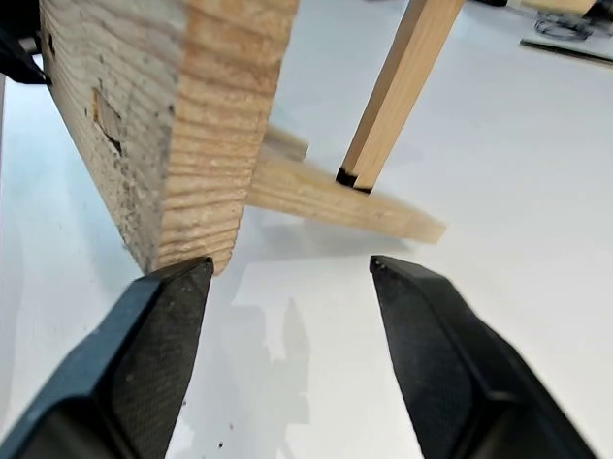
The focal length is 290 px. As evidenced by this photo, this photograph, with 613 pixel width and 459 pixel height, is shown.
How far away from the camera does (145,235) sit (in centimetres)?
10.3

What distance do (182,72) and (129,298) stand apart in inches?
2.18

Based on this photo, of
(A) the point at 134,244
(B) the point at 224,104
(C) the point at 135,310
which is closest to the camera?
(C) the point at 135,310

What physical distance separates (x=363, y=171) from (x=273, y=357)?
5.44 inches

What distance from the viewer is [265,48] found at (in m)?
0.081

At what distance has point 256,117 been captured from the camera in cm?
9.1

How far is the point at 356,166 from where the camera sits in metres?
0.187

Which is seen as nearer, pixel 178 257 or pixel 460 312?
pixel 460 312

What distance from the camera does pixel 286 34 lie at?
8.2 cm

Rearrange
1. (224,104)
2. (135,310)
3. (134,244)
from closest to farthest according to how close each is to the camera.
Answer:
(135,310) → (224,104) → (134,244)

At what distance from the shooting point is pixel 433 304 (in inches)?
2.61

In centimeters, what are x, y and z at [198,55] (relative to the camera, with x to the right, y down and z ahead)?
(-2.6, -4.2, 7.3)

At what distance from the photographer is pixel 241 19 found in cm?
7.4

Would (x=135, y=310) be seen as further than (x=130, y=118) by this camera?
No

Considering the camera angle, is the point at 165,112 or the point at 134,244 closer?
the point at 165,112

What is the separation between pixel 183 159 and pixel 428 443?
0.096m

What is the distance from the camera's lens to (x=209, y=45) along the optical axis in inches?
2.89

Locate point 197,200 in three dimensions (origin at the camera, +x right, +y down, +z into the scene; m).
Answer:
(-0.035, -0.009, 0.095)

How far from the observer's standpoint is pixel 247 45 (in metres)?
0.078

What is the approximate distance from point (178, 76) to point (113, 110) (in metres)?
0.052

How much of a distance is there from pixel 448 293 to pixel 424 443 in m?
0.036

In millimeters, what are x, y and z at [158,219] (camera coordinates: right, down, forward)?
(-47, -3, 93)

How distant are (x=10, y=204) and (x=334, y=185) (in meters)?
0.351
